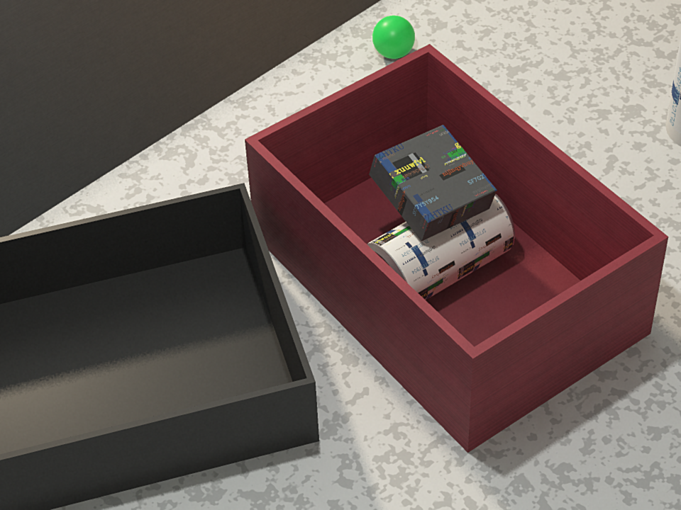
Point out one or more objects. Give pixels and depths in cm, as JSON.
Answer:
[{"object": "box", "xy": [432, 182], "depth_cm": 130.8}]

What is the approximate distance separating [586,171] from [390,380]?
0.235 metres

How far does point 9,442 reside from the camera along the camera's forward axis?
1265 millimetres

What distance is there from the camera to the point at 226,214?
1366 millimetres

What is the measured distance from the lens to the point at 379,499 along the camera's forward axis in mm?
1222

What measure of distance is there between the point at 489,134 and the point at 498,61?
0.212 metres

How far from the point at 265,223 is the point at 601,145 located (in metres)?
0.337

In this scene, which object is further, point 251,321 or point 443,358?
point 251,321

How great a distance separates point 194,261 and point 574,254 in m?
0.333

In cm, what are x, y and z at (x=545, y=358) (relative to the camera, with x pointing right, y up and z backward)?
(16.1, -8.2, -123.4)

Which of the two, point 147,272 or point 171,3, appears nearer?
point 147,272

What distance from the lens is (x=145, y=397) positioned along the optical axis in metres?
1.292

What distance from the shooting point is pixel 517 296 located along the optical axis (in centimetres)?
135.4

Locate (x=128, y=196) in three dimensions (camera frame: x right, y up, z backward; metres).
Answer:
(-0.196, 0.054, -1.454)

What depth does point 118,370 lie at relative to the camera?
131.2 cm

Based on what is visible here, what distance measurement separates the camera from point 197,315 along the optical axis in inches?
53.14

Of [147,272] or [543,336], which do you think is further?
[147,272]

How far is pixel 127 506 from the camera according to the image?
1.224 metres
